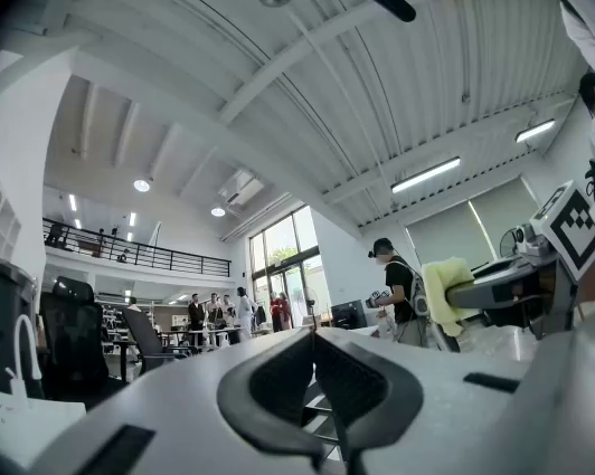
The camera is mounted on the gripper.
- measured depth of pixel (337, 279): 4.37 m
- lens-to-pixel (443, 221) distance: 3.29 m
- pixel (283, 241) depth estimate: 6.38 m
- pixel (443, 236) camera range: 3.22 m
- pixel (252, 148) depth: 1.56 m
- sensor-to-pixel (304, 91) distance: 1.31 m
